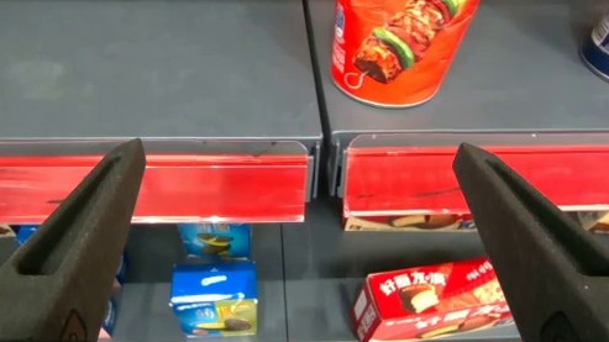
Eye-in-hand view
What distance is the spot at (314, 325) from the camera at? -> Roughly 53.7 cm
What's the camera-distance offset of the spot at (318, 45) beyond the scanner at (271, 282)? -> Can't see any scanner
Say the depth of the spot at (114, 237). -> Roughly 9.3 cm
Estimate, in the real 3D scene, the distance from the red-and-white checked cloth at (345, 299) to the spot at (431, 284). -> Red-and-white checked cloth not visible
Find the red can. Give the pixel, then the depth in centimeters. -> (405, 19), 19.3 cm
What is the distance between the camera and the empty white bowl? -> Can't see any empty white bowl
